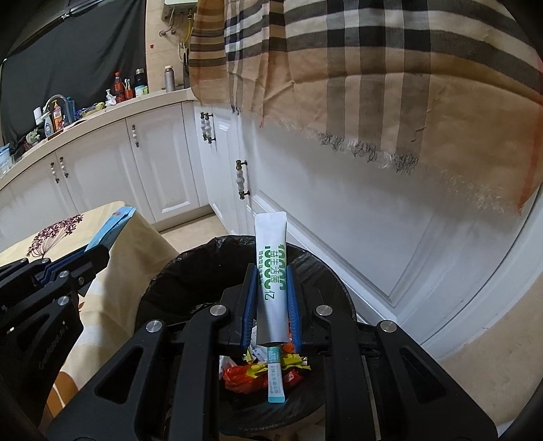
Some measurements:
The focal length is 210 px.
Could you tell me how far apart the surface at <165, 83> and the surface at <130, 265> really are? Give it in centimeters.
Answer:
About 140.5 cm.
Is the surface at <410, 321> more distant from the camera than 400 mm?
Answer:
No.
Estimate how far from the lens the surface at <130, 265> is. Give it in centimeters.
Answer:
About 23.6 cm.
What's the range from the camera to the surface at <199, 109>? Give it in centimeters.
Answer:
About 79.9 cm.
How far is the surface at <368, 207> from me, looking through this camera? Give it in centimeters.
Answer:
About 25.5 cm.
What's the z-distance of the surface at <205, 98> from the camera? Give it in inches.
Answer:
About 15.5 in.
